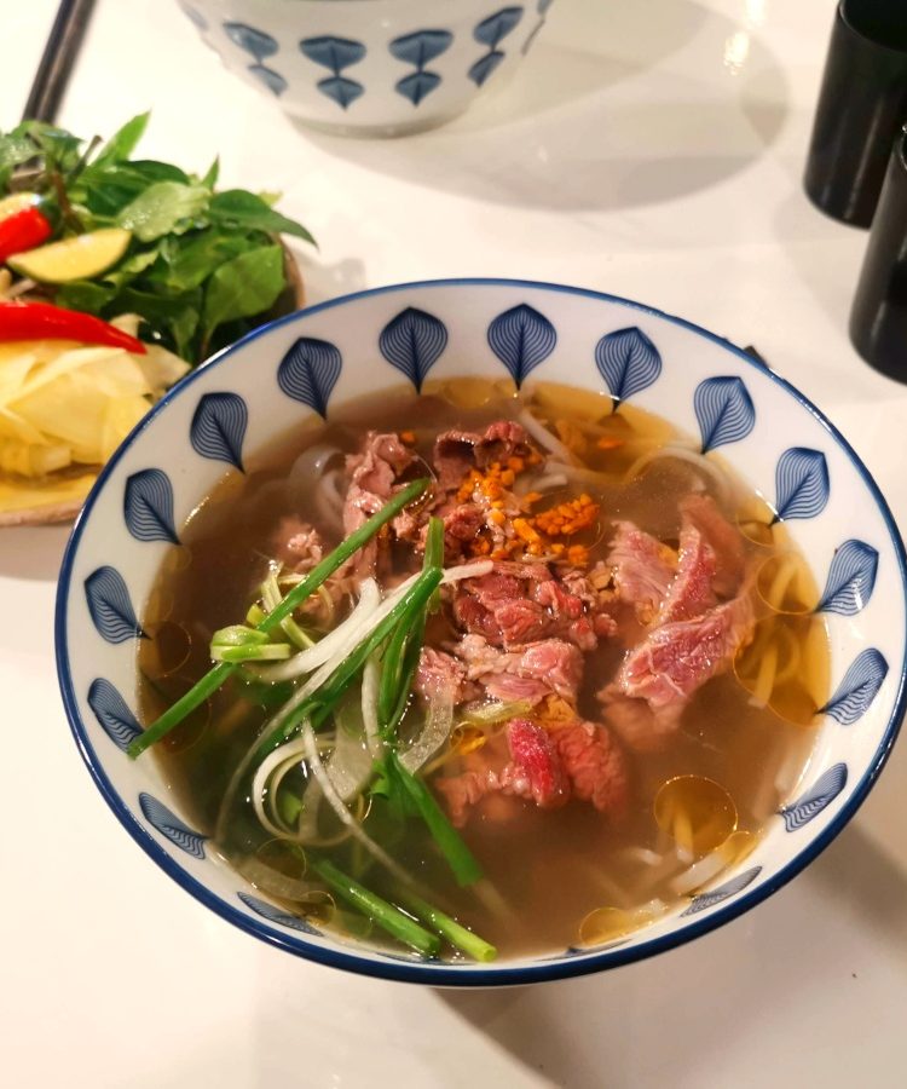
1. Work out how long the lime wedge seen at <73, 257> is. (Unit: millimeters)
34 mm
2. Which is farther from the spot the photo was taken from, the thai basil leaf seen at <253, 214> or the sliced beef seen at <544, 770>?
the thai basil leaf
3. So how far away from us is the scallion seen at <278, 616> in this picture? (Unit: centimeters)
34.9 cm
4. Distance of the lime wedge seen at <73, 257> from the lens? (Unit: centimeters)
42.8 cm
